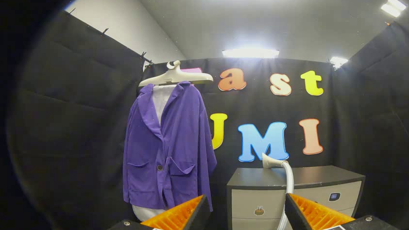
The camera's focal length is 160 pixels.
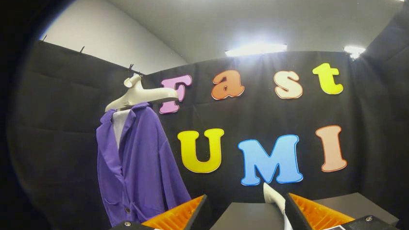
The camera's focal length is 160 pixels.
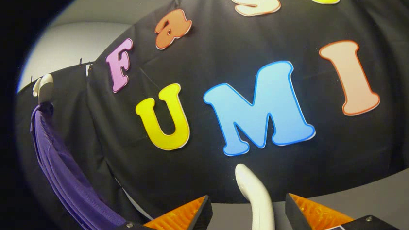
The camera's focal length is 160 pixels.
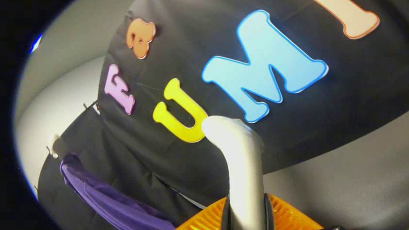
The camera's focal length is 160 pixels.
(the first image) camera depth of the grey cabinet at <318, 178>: 44.2 cm
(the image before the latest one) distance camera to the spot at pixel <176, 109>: 68.9 cm
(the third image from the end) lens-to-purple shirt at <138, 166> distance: 41.8 cm
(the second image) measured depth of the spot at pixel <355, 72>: 64.8 cm
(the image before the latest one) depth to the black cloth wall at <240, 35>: 50.9 cm
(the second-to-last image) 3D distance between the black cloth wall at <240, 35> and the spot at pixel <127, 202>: 105.6 cm
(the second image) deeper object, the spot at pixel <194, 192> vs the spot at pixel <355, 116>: The spot at pixel <194, 192>
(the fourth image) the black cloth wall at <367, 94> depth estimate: 27.6 cm
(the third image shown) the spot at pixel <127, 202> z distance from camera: 68.8 cm
